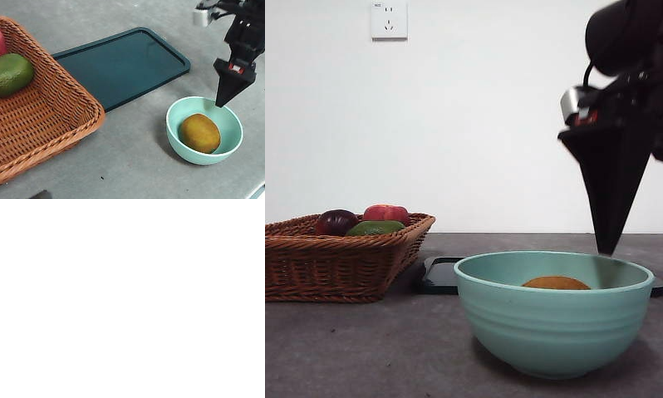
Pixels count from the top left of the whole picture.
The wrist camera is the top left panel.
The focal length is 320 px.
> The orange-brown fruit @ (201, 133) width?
2.6 inches
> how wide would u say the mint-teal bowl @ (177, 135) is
4.7 inches
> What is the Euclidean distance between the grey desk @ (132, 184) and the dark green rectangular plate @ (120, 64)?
10.3 inches
